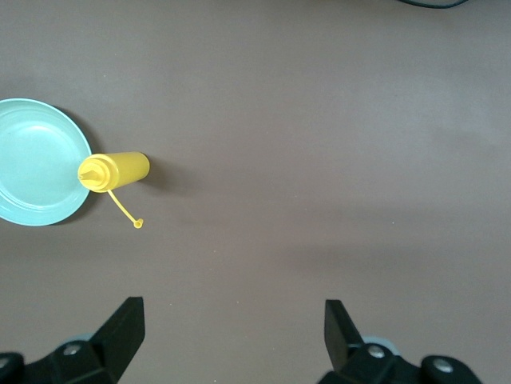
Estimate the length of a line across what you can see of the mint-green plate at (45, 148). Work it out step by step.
Physical size: about 19.1 cm
Edges: (45, 104), (45, 225)
Apparent size = 225 - 104 = 121 px
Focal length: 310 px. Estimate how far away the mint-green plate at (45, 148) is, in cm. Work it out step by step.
Distance from the camera = focal length * physical size / apparent size = 310 * 19.1 / 121 = 48.9 cm
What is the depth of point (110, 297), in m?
0.55
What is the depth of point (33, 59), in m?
0.47
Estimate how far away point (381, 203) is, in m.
0.55
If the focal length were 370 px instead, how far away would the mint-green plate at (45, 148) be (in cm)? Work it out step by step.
Distance from the camera = focal length * physical size / apparent size = 370 * 19.1 / 121 = 58.4 cm
